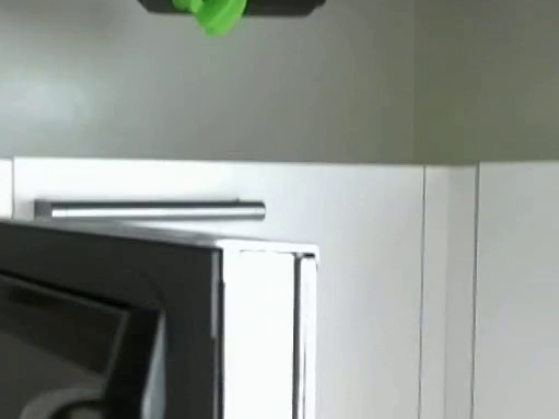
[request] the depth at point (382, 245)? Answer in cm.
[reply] About 73.5 centimetres.
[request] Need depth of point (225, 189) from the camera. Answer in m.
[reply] That's 0.623 metres.
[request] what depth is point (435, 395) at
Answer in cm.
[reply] Depth: 78.9 centimetres.
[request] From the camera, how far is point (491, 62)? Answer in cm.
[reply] That's 114.0 centimetres.
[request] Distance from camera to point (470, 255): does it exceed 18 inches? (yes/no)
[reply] Yes.
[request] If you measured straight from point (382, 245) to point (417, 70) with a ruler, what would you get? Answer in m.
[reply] Somewhere around 0.583 metres.
